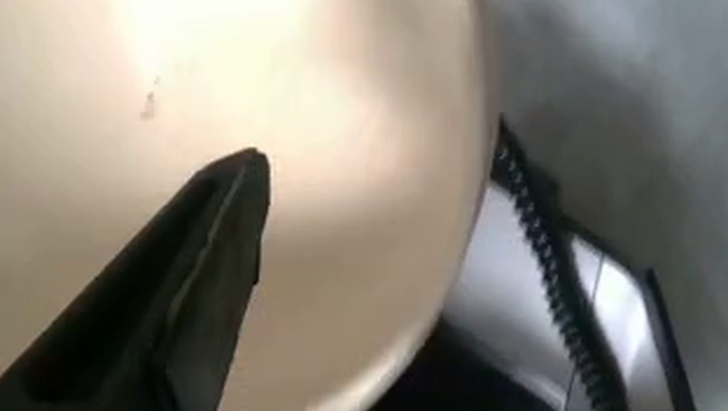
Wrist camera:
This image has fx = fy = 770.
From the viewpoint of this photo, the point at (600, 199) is 0.674 metres away.
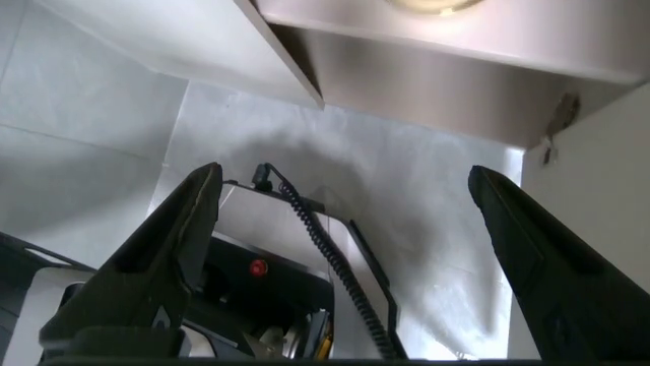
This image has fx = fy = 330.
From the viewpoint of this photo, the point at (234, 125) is 0.863 metres away.
